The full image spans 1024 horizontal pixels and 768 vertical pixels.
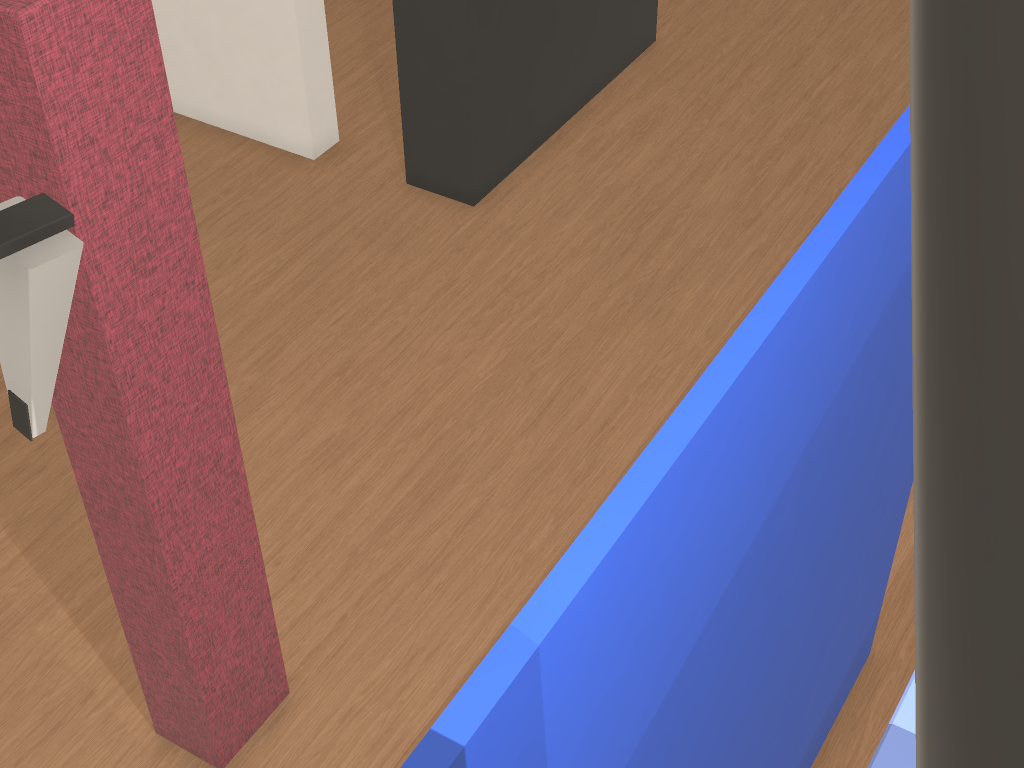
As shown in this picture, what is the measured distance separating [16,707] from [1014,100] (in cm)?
194.6

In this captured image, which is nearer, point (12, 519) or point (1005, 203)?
point (1005, 203)

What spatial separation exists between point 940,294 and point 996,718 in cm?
12.0

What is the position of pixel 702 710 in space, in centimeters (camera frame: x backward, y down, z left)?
(-113.7, 26.5, -15.5)

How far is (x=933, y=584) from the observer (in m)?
0.340

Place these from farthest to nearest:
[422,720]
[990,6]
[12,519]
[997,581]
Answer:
[12,519], [422,720], [997,581], [990,6]

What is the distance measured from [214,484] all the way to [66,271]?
115.1cm

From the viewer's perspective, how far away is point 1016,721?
1.112 feet

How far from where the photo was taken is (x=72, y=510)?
2.236 metres

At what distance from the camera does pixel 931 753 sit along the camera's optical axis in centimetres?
38.2

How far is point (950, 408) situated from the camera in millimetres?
300

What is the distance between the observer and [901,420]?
151.9 centimetres

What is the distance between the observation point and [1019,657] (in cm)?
32.5

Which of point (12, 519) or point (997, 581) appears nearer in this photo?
point (997, 581)

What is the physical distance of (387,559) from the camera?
2149 millimetres

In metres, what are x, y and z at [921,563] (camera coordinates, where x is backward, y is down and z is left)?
(-0.350, 0.045, -0.102)

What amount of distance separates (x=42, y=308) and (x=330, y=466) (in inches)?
71.38

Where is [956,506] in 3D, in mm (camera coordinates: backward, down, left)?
(-315, 27, -100)

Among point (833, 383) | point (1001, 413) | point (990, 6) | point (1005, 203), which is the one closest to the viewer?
point (990, 6)

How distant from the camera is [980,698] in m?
0.343

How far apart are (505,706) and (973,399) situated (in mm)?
465

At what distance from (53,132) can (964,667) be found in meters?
1.056
